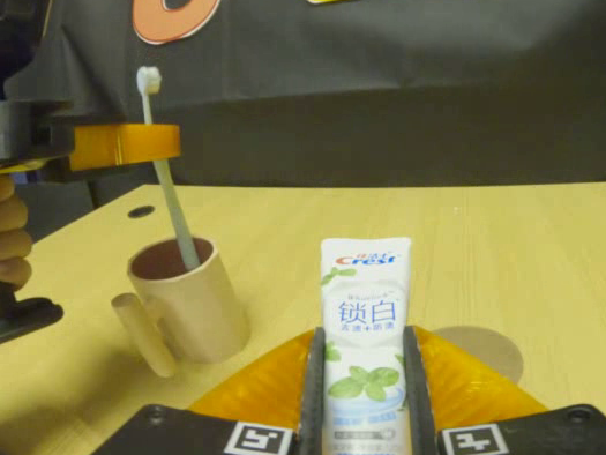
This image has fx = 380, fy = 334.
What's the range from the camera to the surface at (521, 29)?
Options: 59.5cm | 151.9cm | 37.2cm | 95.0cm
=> 37.2cm
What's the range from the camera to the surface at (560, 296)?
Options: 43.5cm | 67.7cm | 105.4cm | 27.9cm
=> 27.9cm
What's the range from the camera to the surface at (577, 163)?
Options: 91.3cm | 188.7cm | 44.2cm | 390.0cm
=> 44.2cm
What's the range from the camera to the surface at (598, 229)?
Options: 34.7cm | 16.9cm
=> 34.7cm
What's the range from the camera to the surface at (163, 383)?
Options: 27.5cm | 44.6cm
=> 27.5cm
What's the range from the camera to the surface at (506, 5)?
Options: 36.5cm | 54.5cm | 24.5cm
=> 36.5cm
